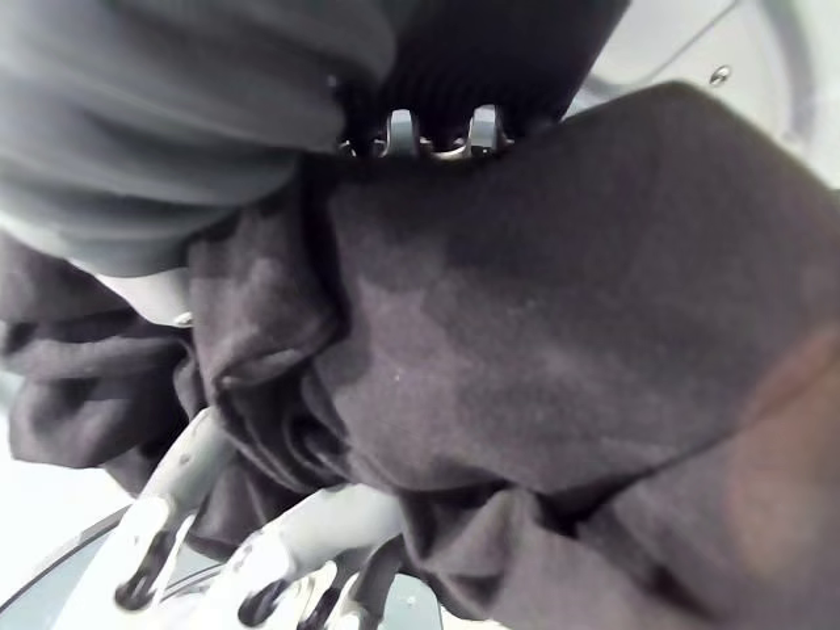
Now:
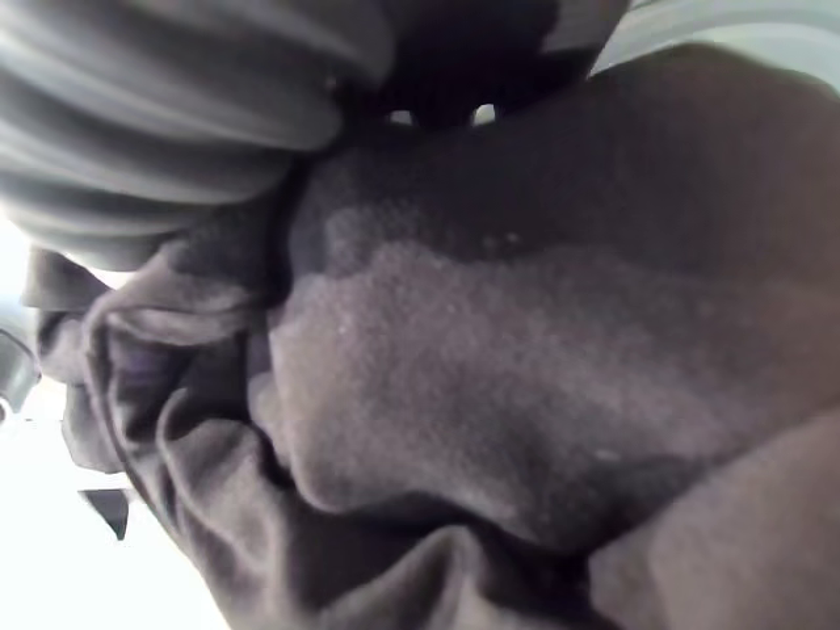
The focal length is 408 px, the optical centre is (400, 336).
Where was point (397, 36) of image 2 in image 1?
moved
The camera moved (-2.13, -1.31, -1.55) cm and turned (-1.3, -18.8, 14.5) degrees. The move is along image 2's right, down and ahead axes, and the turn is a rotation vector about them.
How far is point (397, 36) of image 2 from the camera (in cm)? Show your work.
Same point in image 1: it moved, so can't triangulate
Depth ≈ 8.4 cm
